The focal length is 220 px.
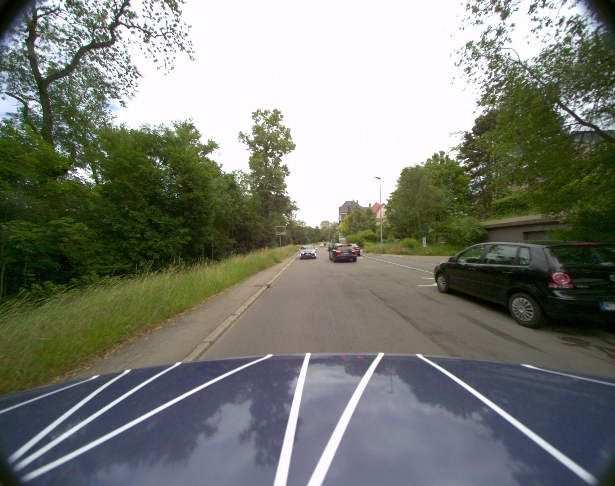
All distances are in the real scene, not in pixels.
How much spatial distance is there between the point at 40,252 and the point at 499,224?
104 feet

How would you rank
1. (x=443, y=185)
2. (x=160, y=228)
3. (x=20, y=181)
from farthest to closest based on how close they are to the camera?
(x=443, y=185)
(x=160, y=228)
(x=20, y=181)

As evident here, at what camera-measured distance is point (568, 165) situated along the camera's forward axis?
708 cm

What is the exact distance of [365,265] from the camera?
47.6 feet

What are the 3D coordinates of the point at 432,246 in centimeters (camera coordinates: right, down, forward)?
(1204, 10, 2095)

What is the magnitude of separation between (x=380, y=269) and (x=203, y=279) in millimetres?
8996

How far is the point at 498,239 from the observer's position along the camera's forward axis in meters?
19.8

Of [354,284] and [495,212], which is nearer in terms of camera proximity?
[354,284]

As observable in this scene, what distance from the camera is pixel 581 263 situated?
3.65m

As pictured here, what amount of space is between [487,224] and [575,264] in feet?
70.6

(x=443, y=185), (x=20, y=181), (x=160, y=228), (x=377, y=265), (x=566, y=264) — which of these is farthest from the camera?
(x=443, y=185)

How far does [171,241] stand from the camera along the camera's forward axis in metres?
15.2

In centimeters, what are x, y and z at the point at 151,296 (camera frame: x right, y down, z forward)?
(-338, 109, 465)

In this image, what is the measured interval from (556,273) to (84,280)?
17.6 m

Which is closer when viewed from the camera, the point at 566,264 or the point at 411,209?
the point at 566,264

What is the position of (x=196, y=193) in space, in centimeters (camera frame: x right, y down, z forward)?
(-812, -373, 1560)

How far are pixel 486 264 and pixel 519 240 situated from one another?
1906 cm

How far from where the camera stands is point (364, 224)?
5555 centimetres

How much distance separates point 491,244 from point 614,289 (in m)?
22.0

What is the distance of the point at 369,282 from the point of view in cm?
866

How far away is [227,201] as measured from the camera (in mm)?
22589

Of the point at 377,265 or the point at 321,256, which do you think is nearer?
the point at 377,265

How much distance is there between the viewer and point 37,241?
7245 millimetres
